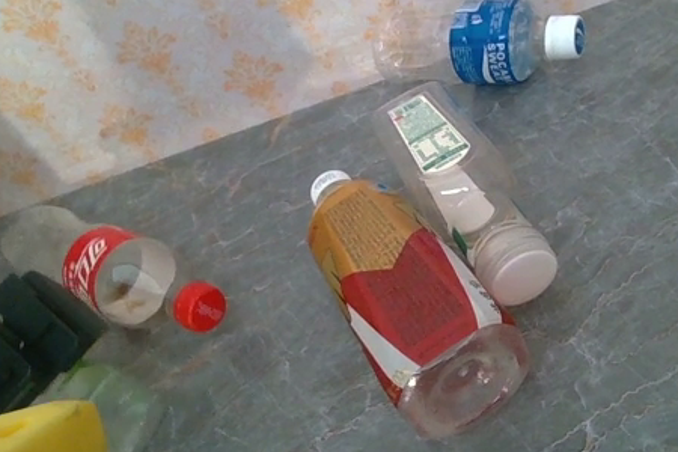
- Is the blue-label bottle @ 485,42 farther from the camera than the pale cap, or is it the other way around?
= blue-label bottle
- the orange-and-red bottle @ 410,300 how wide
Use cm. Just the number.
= 6.1
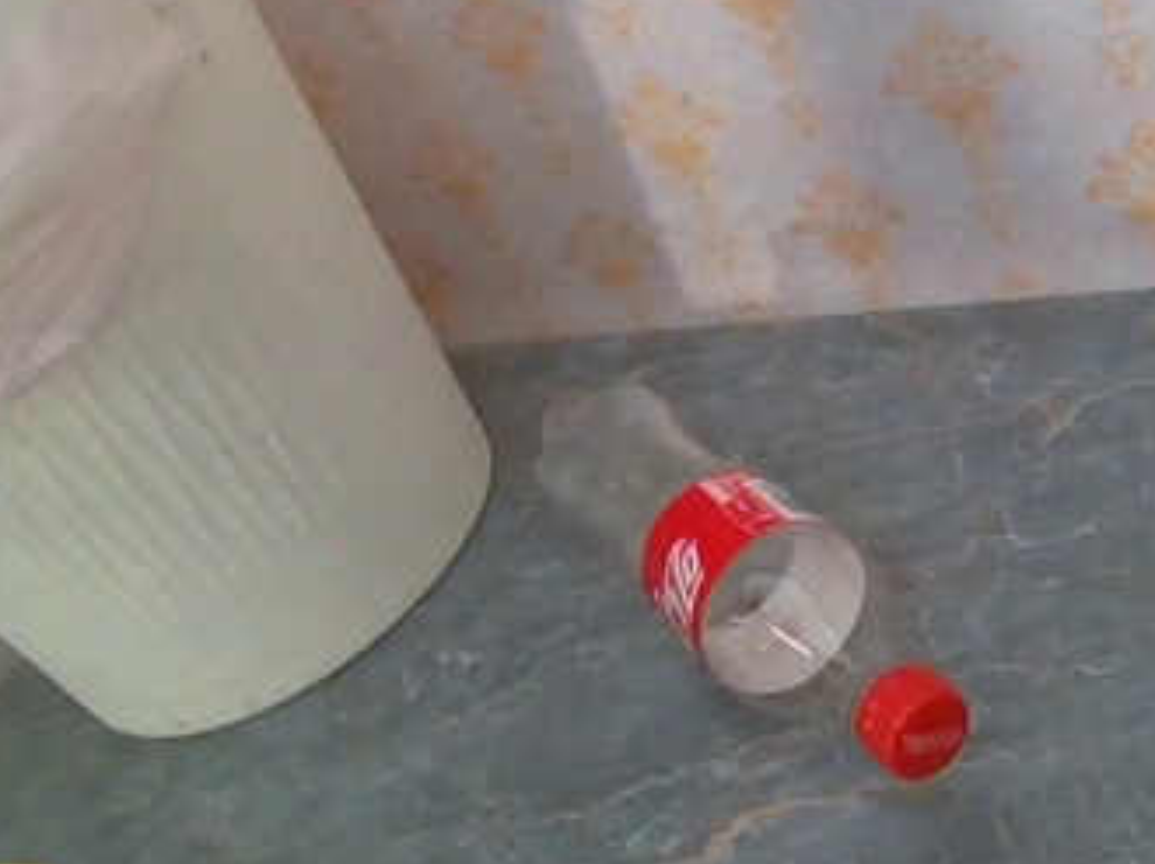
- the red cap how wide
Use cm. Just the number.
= 3.3
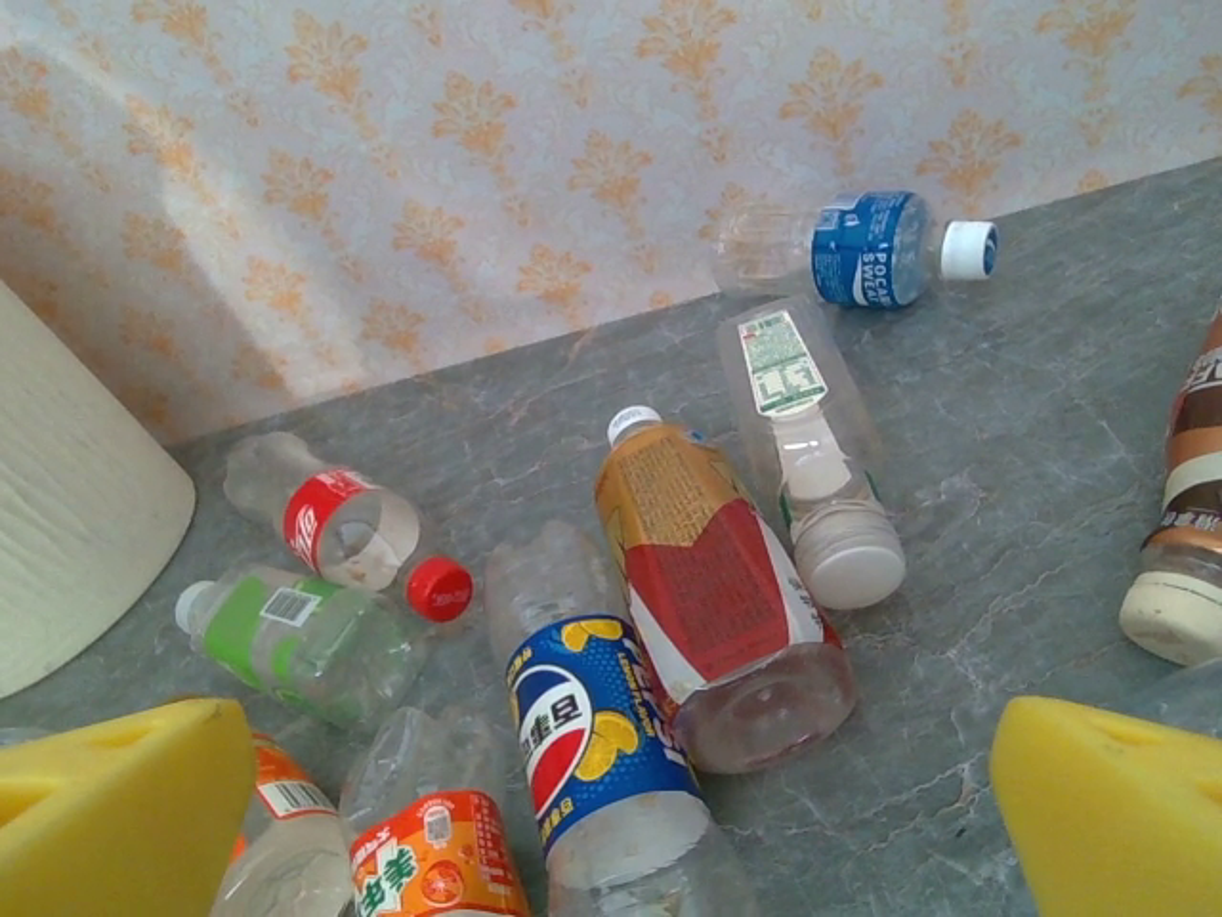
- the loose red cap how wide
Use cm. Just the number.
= 3.2
